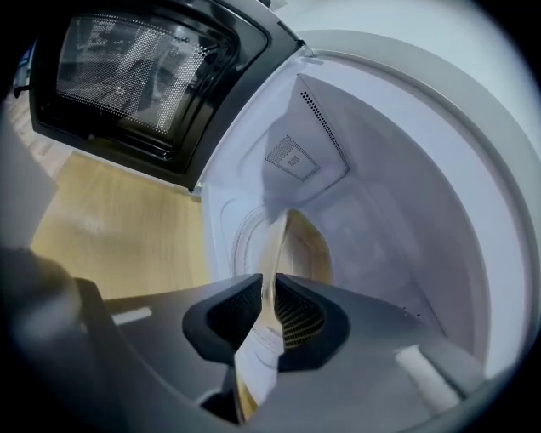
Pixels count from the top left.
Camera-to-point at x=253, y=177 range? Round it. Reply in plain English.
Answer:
The point at x=253, y=177 appears at a camera distance of 22 cm.
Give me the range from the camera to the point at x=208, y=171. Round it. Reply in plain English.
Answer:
Relative to the camera, the point at x=208, y=171 sits at a depth of 17 cm.
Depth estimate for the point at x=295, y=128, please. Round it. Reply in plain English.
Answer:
The camera is separated from the point at x=295, y=128 by 16 cm.
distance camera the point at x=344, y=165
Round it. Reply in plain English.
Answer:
The point at x=344, y=165 lies at roughly 24 cm from the camera.
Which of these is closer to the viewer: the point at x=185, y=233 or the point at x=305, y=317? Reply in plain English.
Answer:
In the depth comparison of the point at x=185, y=233 and the point at x=305, y=317, the closer one is the point at x=305, y=317.
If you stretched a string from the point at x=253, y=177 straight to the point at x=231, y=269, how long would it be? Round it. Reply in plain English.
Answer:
The distance from the point at x=253, y=177 to the point at x=231, y=269 is 16 cm.
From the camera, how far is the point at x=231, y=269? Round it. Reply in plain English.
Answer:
The distance between the lens and the point at x=231, y=269 is 14 cm.
